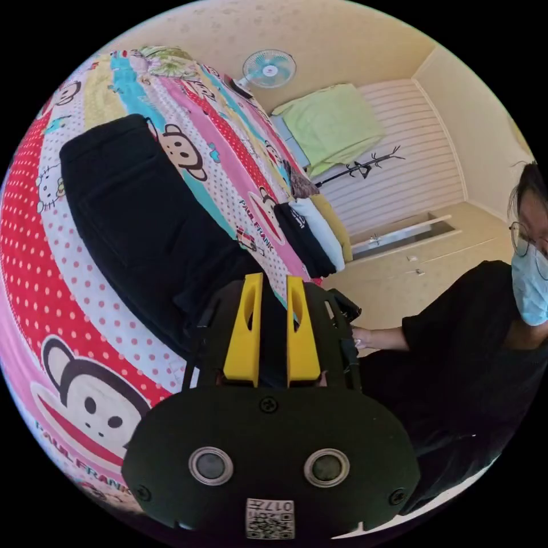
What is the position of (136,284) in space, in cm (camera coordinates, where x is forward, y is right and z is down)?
(12.8, -14.7, 0.5)

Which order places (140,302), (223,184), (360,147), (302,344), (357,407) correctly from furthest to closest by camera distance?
(360,147) > (223,184) > (140,302) > (302,344) > (357,407)

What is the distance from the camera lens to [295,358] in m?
0.067

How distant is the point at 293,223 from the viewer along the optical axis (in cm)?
46.8

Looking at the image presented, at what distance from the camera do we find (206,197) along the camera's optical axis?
0.261m

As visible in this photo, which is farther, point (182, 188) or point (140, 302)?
point (182, 188)

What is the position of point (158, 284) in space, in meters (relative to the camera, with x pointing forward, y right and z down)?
(0.150, -0.133, 0.005)

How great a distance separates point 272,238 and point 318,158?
1551mm

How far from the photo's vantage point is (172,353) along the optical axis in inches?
5.94

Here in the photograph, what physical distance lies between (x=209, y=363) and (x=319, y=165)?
1.973 m

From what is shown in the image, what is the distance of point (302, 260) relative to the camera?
50.4cm

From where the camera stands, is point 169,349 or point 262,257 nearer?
point 169,349

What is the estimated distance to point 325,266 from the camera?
53.3cm

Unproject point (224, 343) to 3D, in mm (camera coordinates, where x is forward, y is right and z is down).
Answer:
(71, -26, 31)

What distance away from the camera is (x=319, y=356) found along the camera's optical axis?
0.221ft

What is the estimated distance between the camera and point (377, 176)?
59.38 inches

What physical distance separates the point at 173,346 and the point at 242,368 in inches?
5.48

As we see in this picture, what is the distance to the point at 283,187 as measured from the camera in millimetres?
561

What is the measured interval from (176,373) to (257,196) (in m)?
0.425

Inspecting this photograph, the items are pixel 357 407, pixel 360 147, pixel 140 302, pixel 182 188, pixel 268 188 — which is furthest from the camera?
pixel 360 147

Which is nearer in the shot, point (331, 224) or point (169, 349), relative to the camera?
point (169, 349)

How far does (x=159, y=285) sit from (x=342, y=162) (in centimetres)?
204.5

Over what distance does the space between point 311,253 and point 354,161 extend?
5.934 feet
